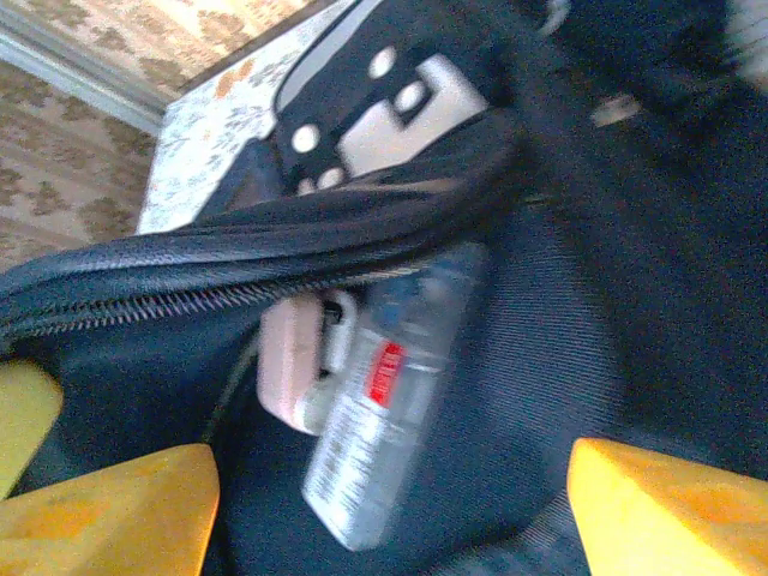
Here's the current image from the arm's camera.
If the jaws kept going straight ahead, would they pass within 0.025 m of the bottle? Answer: No.
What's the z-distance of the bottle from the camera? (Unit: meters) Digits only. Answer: 0.182
